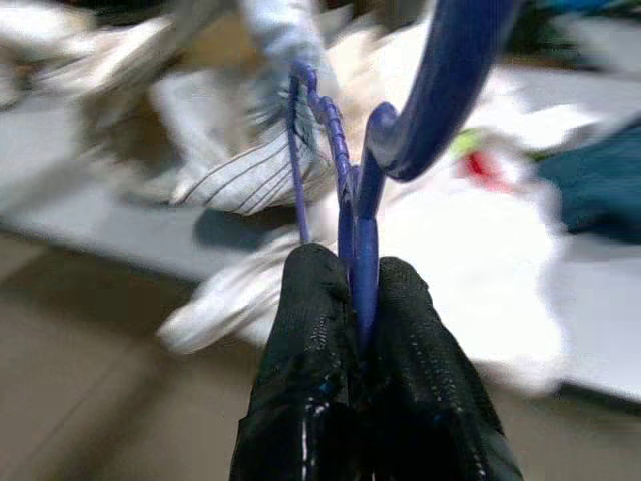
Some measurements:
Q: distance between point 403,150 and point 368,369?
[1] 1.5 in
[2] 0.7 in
1
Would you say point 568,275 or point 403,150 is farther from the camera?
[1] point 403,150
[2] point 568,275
2
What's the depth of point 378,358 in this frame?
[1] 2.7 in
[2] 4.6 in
1
